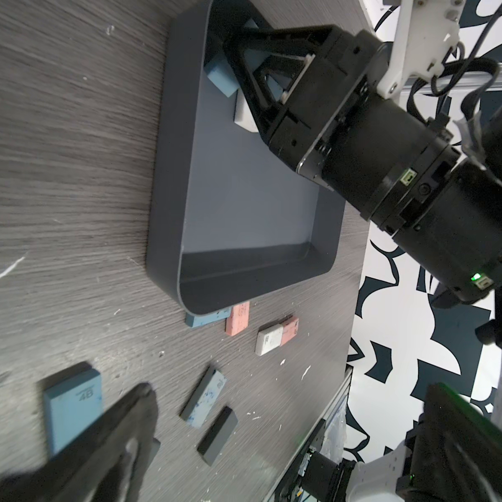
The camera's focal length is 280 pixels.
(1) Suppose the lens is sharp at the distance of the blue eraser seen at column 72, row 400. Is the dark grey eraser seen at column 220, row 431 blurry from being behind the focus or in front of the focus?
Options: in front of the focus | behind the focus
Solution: behind the focus
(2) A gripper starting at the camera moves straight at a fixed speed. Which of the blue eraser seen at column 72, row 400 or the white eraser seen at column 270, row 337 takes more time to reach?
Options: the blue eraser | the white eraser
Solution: the white eraser
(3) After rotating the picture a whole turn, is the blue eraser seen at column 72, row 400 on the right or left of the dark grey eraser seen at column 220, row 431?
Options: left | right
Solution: left
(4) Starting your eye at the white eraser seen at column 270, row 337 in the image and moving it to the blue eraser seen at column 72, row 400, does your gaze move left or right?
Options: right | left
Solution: left
